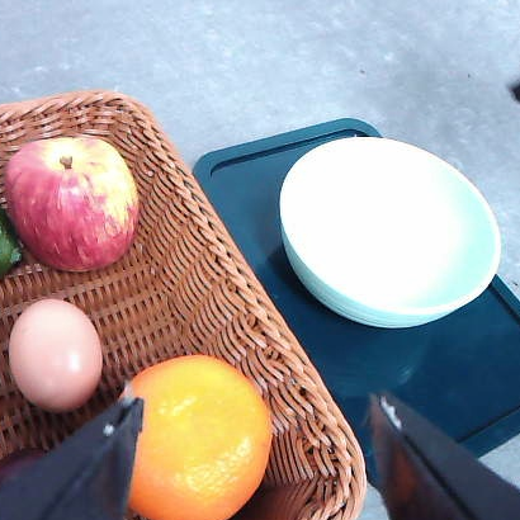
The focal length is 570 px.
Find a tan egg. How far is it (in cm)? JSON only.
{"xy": [55, 346], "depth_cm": 28.1}
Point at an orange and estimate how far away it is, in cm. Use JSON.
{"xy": [203, 442], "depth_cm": 24.8}
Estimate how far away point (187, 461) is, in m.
0.24
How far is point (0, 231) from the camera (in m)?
0.32
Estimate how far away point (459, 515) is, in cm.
8.4
